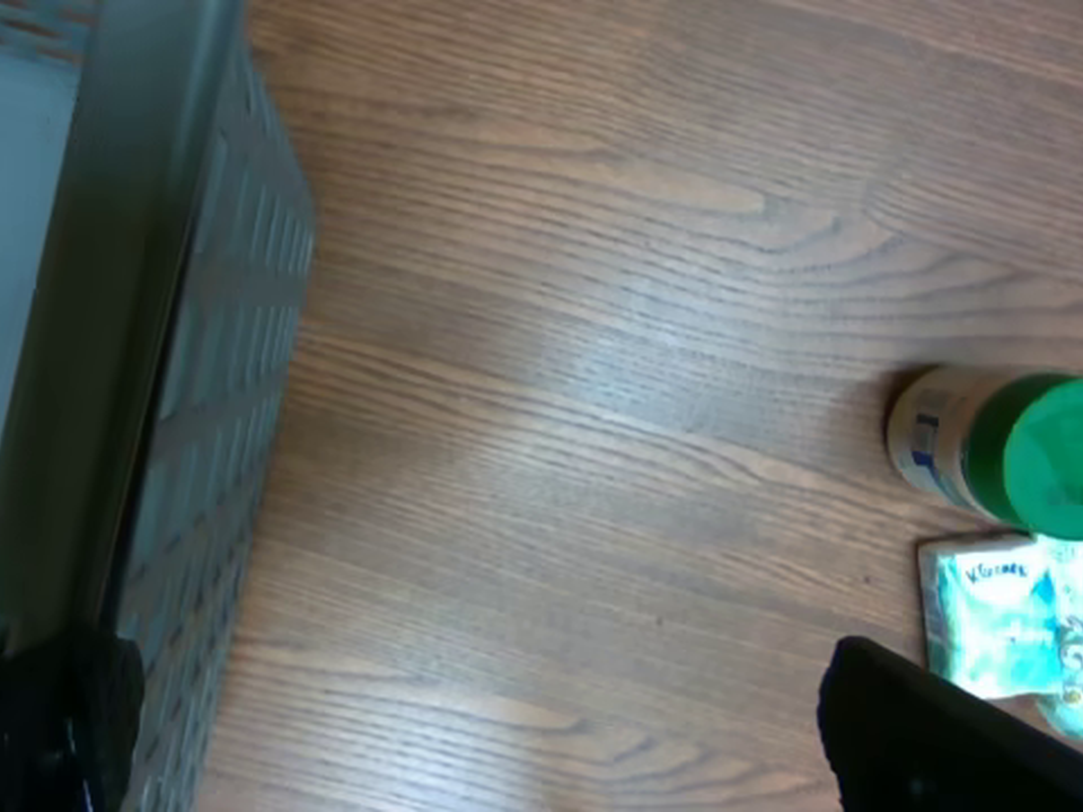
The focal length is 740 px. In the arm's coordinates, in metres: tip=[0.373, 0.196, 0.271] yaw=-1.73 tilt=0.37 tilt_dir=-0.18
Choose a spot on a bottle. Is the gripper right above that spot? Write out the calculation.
Bottle: pixel (1039, 447)
Where the gripper would land: (466, 425)
Error right in the picture ≈ 0.225 m
Error up in the picture ≈ 0.003 m
Picture right, in the arm's axes = (cos(yaw), sin(yaw)) = (cos(-1.73), sin(-1.73)) = (-0.159, -0.987)
Picture up, in the arm's axes = (-sin(yaw), cos(yaw)) = (0.987, -0.159)
Move = error right × picture right + error up × picture up = 0.225 × (-0.159, -0.987) + 0.003 × (0.987, -0.159) = (-0.033, -0.223) m
Goal = tip + move = (0.373, 0.196) + (-0.033, -0.223) = (0.340, -0.027) m
Length of the move = √((-0.033)² + (-0.223)²) = 0.225 m
Lined up (within 0.02 m)? 0.225 ≥ 0.02, so no
